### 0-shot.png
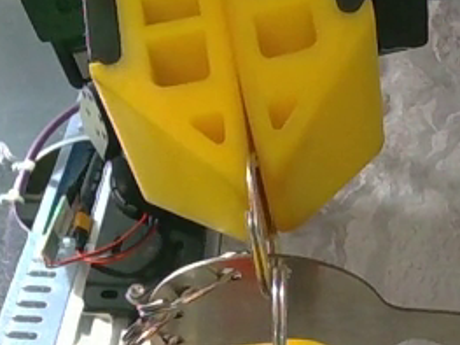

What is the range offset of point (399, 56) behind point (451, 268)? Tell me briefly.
14.5 centimeters.

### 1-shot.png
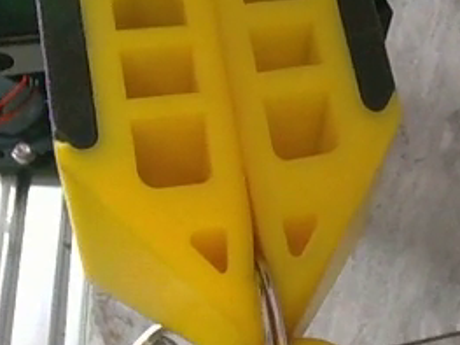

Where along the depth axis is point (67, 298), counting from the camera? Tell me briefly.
41.8 centimeters, roughly.

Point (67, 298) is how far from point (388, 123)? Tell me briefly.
About 35.0 centimeters.

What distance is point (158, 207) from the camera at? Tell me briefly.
Estimated at 9.2 centimeters.

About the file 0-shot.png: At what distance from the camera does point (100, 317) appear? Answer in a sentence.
It's roughly 42.9 centimeters from the lens.

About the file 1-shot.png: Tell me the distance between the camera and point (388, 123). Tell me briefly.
Roughly 9.9 centimeters.

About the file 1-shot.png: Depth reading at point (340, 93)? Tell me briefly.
9.9 centimeters, roughly.

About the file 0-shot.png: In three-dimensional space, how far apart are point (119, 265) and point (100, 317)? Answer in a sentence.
The distance is about 3.5 centimeters.

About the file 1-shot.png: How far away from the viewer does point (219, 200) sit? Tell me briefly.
Estimated at 9.3 centimeters.

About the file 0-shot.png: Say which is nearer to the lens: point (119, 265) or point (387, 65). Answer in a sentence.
Point (119, 265) is closest.

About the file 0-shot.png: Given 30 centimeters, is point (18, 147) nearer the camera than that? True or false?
false

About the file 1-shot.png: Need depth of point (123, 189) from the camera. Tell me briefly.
About 9.2 centimeters from the camera.

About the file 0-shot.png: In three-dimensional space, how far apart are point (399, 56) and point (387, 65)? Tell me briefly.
Around 1.7 centimeters.

